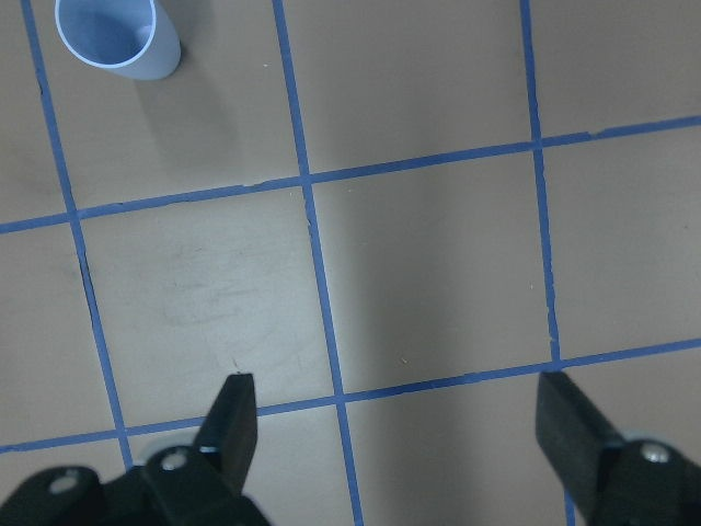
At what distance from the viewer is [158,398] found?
21.69 inches

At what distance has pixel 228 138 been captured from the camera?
0.512m

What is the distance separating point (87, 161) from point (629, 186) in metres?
0.553

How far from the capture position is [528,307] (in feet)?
1.800

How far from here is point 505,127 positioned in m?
0.518

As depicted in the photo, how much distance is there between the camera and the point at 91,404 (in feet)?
1.803

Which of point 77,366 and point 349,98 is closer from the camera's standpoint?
point 349,98

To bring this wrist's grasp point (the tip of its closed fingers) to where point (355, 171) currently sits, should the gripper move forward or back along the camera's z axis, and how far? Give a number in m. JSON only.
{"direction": "forward", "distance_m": 0.361}

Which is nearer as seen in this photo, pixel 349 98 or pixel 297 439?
pixel 349 98

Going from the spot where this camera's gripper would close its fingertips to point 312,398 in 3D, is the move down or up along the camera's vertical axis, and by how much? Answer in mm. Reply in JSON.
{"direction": "down", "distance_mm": 110}

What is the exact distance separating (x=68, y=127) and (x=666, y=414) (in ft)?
2.316

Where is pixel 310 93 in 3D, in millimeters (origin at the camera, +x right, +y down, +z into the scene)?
(-48, -166, 507)

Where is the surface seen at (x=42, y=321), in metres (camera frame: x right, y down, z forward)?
(-0.331, 0.063, 0.534)

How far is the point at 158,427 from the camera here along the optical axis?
0.556 metres

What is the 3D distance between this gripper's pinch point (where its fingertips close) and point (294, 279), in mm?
385

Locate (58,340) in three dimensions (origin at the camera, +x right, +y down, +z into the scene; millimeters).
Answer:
(-316, 83, 537)

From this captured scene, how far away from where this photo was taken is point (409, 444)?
0.569 meters

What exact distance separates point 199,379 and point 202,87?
0.302 m

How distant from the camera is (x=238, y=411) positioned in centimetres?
12.7

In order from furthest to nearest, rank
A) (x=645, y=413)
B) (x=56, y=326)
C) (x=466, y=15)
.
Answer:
1. (x=645, y=413)
2. (x=56, y=326)
3. (x=466, y=15)

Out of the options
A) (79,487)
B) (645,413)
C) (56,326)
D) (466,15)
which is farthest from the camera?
(645,413)

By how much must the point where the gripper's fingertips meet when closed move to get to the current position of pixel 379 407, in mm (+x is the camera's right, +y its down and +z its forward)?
(11, 121, 402)

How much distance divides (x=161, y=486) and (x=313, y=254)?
44.2 cm

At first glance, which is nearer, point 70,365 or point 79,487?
point 79,487

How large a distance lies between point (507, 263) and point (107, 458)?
0.482 m

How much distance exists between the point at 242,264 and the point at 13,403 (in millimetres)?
291

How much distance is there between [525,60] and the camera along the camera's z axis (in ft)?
1.666
